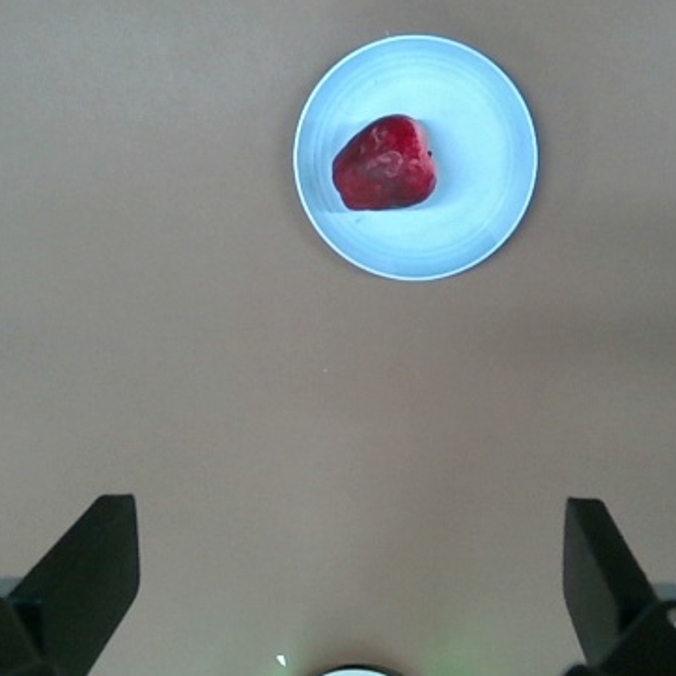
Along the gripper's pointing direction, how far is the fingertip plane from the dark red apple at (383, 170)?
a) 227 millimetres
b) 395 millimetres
b

